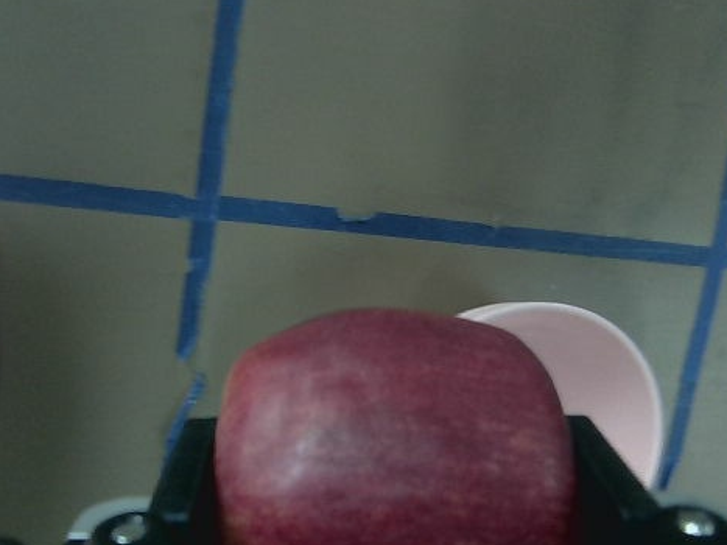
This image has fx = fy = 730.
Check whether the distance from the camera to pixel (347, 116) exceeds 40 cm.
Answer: No.
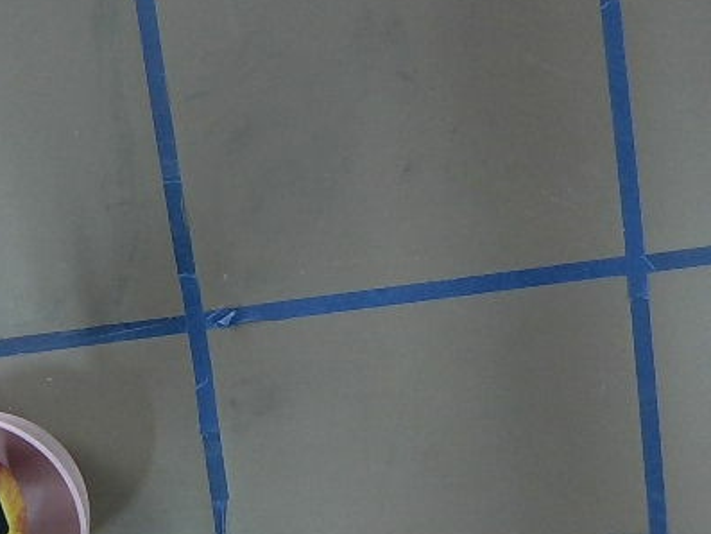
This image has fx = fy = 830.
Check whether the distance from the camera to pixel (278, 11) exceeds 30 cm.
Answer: Yes.
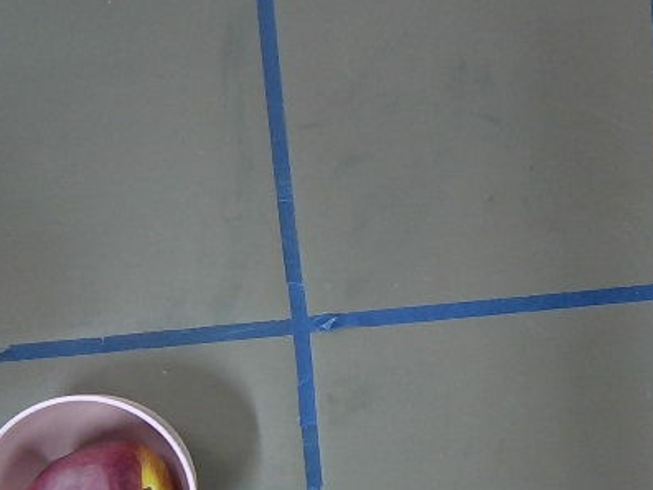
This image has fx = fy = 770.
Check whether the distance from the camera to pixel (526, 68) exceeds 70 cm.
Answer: No.
